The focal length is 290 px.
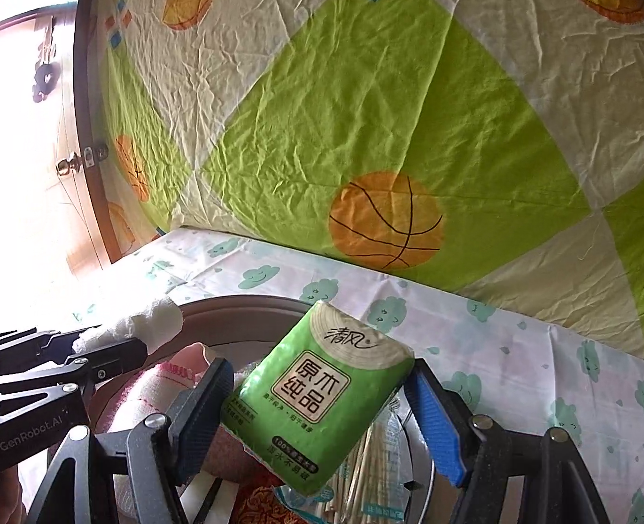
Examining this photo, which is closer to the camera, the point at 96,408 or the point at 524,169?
the point at 96,408

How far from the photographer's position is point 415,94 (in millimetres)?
245

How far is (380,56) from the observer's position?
23.9cm

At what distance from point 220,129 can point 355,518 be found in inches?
17.83

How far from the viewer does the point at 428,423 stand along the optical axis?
84 mm

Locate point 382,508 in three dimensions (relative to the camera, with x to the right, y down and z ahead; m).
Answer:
(0.031, 0.121, 0.103)

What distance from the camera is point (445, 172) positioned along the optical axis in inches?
10.80

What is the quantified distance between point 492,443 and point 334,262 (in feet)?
1.21

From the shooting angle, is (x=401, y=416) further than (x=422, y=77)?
No

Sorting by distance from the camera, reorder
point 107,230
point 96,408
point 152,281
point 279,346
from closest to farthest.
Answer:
point 279,346 < point 96,408 < point 152,281 < point 107,230

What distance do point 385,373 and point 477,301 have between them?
0.30 metres

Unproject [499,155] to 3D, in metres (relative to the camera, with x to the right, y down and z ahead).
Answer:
(0.176, -0.110, 0.235)

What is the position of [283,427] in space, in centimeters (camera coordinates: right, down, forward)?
(-1.3, 5.5, 8.5)

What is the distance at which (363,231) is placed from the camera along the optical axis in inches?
14.28

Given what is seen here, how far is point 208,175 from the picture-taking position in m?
0.43

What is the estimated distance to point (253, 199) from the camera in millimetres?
417

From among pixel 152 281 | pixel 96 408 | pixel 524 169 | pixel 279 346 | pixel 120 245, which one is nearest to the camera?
pixel 279 346

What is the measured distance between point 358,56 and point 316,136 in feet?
0.36

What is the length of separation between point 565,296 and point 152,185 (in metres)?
0.75

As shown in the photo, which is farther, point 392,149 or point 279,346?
point 392,149

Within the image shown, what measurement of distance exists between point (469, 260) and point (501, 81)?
0.22m

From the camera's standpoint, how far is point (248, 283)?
39.3cm

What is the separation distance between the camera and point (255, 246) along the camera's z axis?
482 millimetres
